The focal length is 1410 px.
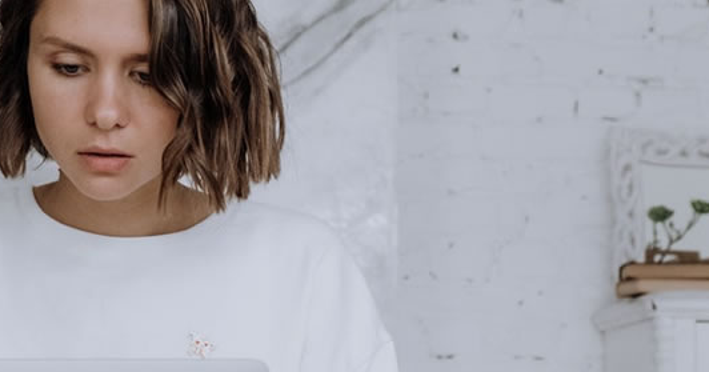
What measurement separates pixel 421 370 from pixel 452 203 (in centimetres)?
36

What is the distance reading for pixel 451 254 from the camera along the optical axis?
298 cm

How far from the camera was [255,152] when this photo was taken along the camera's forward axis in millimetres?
1564

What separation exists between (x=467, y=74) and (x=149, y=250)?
156cm

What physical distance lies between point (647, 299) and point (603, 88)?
69cm

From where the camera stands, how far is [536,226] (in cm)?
300

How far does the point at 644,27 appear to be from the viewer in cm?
307

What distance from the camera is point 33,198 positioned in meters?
1.64

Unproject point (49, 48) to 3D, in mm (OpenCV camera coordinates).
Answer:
(-307, -138, 1439)

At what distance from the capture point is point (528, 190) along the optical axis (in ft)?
9.88

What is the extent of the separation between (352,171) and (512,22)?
65 centimetres

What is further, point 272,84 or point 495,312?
point 495,312

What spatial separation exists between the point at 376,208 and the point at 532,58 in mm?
641

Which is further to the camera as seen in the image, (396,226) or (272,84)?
(396,226)

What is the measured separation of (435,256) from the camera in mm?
2977

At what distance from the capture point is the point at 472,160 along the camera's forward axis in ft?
9.86

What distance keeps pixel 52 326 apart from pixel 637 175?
1.70 m

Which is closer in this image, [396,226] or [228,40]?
[228,40]

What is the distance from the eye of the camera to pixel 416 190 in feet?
9.81

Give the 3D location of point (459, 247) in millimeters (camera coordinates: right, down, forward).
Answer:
(221, 130, 2986)

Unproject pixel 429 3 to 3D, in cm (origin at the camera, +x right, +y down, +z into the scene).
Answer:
(16, -39, 303)
